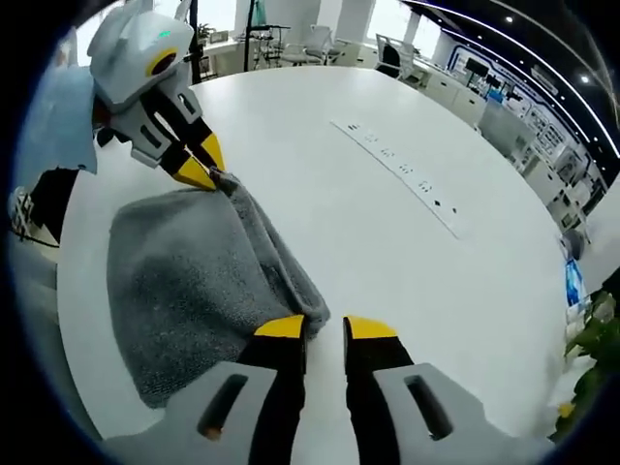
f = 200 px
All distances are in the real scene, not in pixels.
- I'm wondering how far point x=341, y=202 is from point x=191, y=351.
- 20 cm
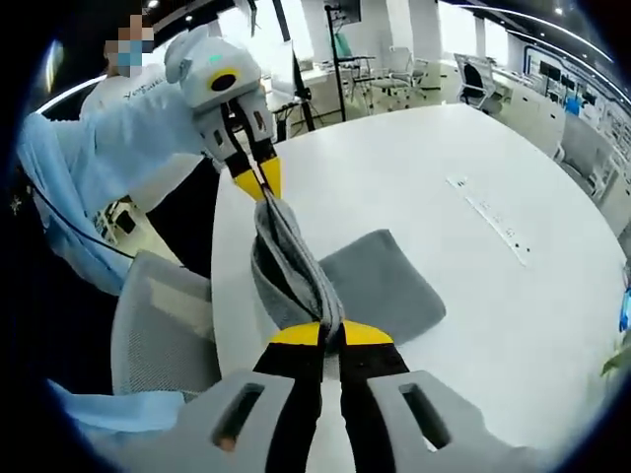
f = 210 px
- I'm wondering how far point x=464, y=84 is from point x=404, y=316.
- 243 cm
